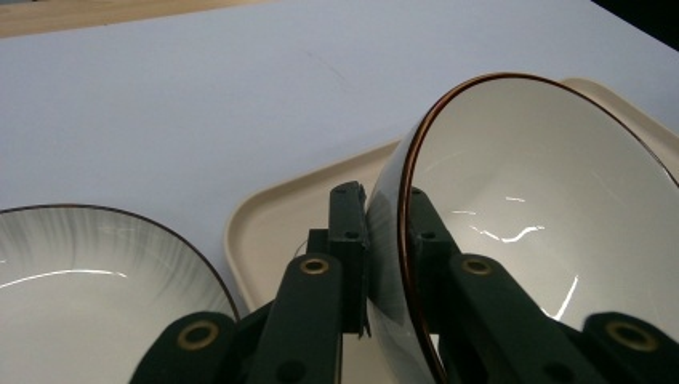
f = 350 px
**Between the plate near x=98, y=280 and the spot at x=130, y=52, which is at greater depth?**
spot at x=130, y=52

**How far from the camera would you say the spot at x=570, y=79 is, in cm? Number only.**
33.5

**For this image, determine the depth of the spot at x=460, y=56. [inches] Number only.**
13.8

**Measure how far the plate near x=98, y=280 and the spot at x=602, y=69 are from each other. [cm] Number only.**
48.9

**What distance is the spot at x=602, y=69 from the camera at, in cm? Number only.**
37.6

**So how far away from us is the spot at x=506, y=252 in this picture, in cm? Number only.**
13.7

